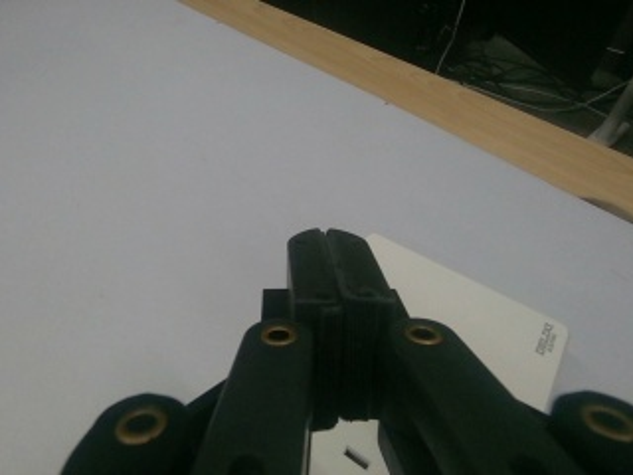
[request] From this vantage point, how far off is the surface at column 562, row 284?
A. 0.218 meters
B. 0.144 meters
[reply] A. 0.218 meters
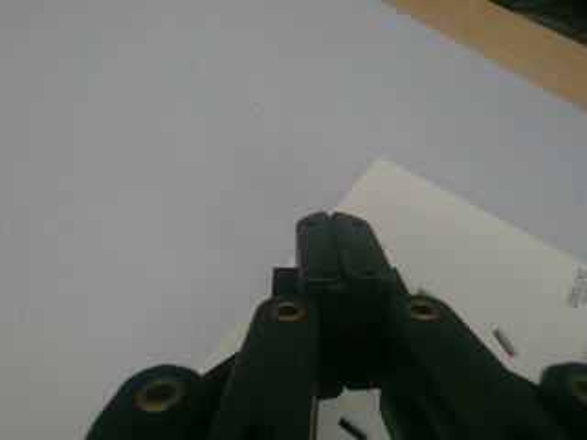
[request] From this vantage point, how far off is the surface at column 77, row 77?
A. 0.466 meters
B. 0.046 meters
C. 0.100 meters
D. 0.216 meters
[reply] D. 0.216 meters
